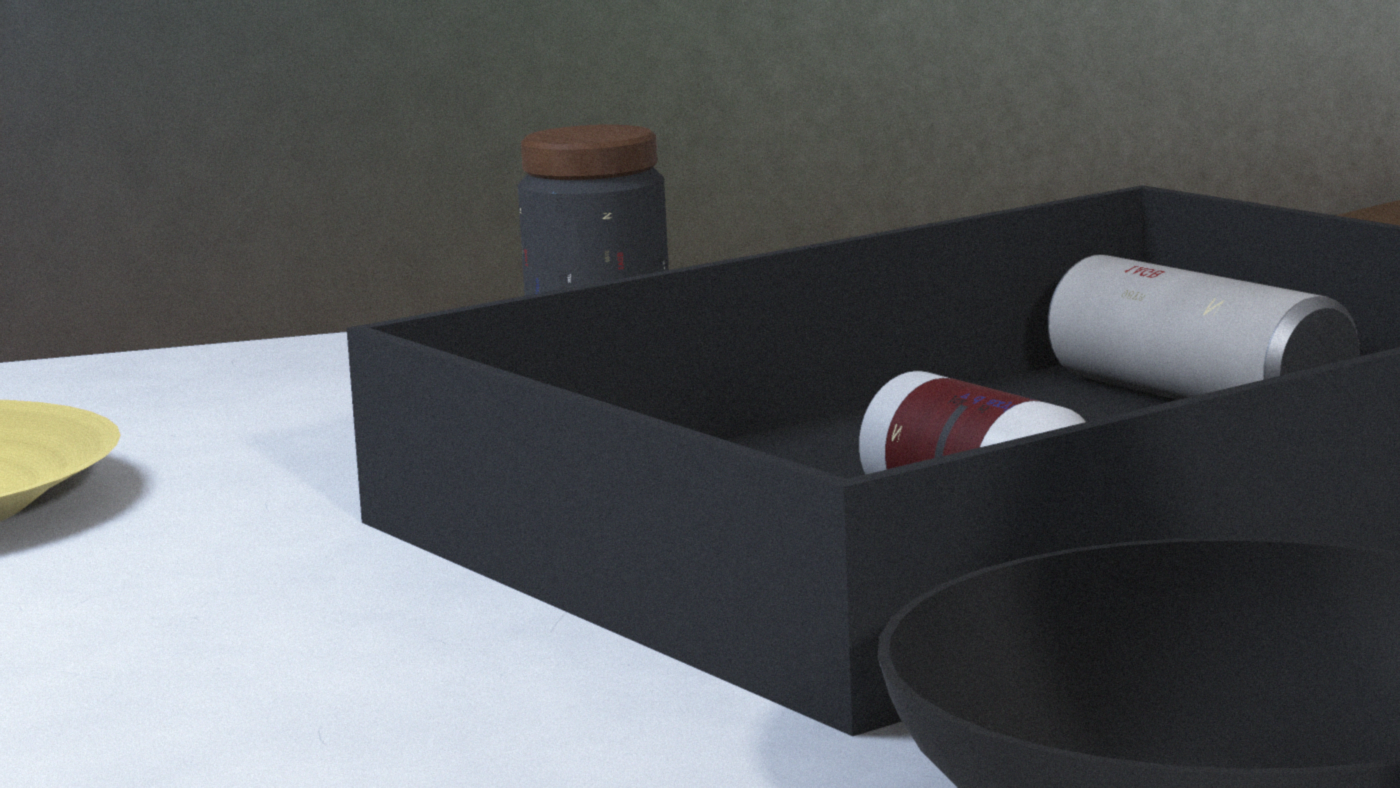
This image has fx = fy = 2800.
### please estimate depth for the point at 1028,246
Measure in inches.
47.7 inches from the camera.

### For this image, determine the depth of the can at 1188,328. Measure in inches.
The depth is 44.2 inches.

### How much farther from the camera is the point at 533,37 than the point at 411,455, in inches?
That's about 122.9 inches.

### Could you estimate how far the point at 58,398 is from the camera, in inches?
About 50.2 inches.

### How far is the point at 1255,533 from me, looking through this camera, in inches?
Estimated at 35.2 inches.

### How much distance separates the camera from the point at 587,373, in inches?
43.0 inches.

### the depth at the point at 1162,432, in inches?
It's roughly 33.9 inches from the lens.

